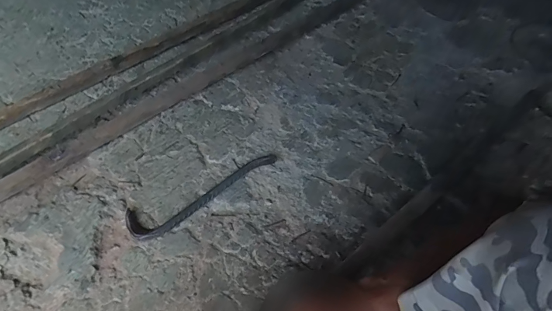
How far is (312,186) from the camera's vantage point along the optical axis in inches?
27.22

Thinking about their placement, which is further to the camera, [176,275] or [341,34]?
[341,34]

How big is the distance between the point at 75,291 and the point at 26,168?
0.826 ft

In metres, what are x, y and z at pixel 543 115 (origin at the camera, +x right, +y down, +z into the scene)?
(0.634, -0.095, 0.849)

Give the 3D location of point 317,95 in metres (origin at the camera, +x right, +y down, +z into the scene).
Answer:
(0.101, -0.146, 0.855)

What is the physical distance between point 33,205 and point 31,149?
107mm

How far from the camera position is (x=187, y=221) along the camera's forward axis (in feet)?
2.06

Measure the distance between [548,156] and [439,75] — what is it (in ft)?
1.01

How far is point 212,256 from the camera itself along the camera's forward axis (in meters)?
0.59

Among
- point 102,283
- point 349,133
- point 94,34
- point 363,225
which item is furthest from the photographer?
point 94,34

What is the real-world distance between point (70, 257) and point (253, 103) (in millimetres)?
477

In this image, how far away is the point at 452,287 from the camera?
0.31 meters

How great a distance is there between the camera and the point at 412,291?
34.8 cm

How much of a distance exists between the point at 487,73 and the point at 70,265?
1.05 m

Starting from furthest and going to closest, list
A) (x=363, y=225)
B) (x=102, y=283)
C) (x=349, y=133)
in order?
(x=349, y=133)
(x=363, y=225)
(x=102, y=283)

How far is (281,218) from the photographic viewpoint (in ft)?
2.14

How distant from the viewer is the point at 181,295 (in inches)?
21.78

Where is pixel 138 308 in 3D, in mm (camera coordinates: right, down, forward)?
(-214, 237, 538)

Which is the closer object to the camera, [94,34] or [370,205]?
[370,205]

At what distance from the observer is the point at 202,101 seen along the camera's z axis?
80.3 centimetres

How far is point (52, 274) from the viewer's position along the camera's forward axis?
22.06 inches

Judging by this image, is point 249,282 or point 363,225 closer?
point 249,282

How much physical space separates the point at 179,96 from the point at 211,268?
15.67 inches
